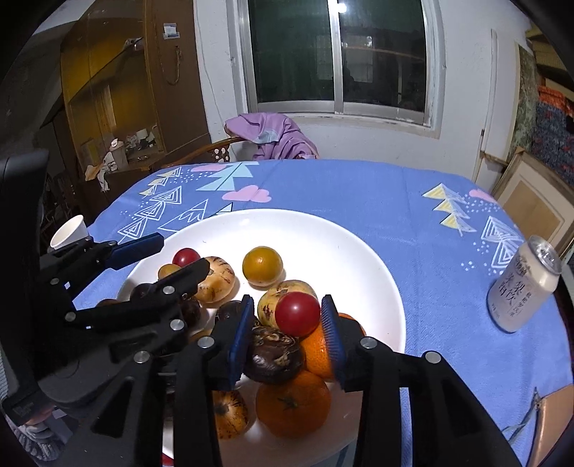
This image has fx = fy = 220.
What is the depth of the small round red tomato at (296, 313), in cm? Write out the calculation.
True size ≈ 2.6 cm
Endpoints: (296, 336), (298, 291)
Size in the image = √((298 − 296)² + (336 − 291)²) = 45 px
Depth = focal length × true size ÷ size in the image = 220 × 2.6 ÷ 45 = 12.7 cm
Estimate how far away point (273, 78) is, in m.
1.066
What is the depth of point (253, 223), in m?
0.251
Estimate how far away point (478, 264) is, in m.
0.203
